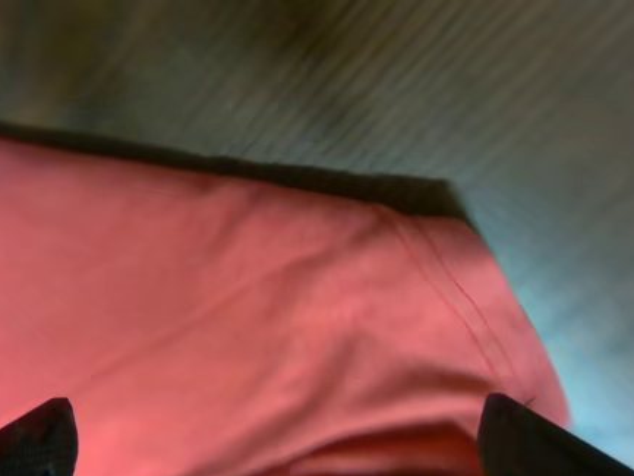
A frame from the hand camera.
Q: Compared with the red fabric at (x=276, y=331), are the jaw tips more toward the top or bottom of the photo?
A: bottom
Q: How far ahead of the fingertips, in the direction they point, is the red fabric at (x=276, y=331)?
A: 2.6 inches
